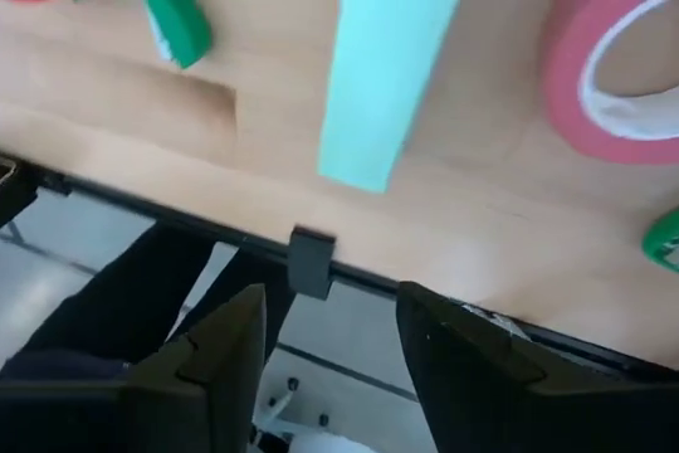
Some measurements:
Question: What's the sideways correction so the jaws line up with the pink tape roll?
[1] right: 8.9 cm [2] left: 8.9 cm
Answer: 1

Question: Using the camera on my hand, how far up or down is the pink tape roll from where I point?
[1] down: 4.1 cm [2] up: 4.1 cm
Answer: 2

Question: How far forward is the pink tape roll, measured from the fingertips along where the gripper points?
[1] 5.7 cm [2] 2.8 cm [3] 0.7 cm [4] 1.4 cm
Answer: 2

